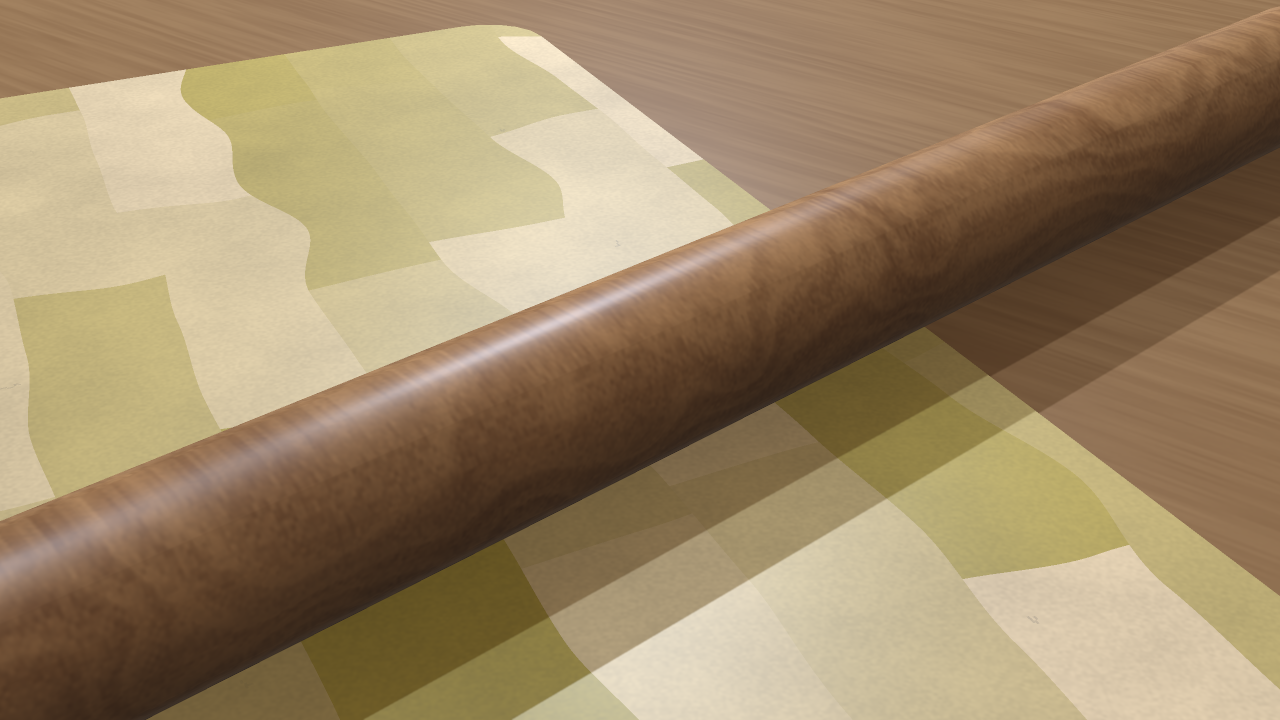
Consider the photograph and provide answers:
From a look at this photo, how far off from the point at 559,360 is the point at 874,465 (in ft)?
0.161

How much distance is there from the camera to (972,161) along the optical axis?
0.232 metres

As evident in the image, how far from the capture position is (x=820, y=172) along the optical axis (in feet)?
0.953

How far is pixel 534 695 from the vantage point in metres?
0.170

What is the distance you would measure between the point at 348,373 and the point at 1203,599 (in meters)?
0.121

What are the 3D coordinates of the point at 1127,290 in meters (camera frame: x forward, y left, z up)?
(0.251, -0.079, 0.011)

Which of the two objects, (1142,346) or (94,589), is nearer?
(94,589)

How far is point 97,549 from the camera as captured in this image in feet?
0.500

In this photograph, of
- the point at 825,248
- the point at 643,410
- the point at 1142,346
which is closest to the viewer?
the point at 643,410

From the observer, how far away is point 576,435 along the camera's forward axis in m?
0.183

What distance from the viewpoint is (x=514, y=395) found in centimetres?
17.9

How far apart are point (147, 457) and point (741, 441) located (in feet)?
0.265

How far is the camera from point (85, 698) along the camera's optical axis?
5.88 inches

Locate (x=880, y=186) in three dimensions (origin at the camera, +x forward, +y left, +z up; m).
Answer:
(0.223, -0.035, 0.025)

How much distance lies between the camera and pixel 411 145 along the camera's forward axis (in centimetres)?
30.0

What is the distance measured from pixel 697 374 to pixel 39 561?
8.1 cm

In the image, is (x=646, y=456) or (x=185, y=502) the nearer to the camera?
(x=185, y=502)

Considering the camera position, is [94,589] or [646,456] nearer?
[94,589]

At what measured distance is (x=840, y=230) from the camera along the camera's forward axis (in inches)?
8.41

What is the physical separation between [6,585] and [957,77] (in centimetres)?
24.1

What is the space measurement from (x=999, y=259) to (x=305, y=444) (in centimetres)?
11.3

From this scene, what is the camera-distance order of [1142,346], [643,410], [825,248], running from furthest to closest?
[1142,346] → [825,248] → [643,410]

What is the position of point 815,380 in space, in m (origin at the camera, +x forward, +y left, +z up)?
(0.218, -0.025, -0.003)
